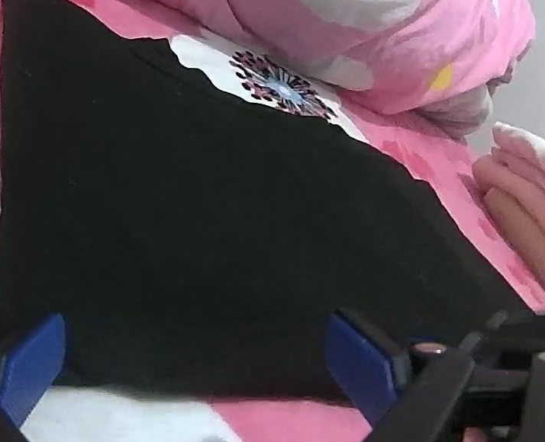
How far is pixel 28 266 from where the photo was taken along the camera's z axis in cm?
16.9

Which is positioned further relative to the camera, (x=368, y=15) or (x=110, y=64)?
(x=368, y=15)

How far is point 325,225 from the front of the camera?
35.6cm

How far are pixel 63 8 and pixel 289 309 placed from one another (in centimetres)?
24.3

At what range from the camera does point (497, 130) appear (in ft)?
2.506

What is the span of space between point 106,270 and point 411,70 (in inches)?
21.20

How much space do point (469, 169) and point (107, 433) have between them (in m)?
0.852

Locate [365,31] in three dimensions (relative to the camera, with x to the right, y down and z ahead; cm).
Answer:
(10.0, -19.4, 56.2)

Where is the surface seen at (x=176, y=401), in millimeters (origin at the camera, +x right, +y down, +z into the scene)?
(-31, 61, 182)

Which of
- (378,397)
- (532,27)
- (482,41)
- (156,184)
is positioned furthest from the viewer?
(532,27)

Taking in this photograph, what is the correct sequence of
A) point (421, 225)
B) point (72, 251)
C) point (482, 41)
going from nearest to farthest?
point (72, 251) → point (421, 225) → point (482, 41)

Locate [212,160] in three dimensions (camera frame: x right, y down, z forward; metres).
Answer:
(-0.034, -0.035, 0.322)

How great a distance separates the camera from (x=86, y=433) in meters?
0.149

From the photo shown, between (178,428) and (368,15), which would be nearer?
(178,428)

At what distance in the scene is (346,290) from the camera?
0.309m

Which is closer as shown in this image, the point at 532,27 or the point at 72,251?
the point at 72,251

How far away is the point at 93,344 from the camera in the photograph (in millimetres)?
169

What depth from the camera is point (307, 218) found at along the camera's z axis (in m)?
0.347

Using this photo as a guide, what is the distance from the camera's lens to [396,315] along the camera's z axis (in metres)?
0.322

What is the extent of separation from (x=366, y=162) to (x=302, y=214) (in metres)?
0.189

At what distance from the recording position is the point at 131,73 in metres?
0.339

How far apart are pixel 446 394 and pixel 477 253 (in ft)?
1.565

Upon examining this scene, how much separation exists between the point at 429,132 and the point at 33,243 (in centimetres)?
80.2
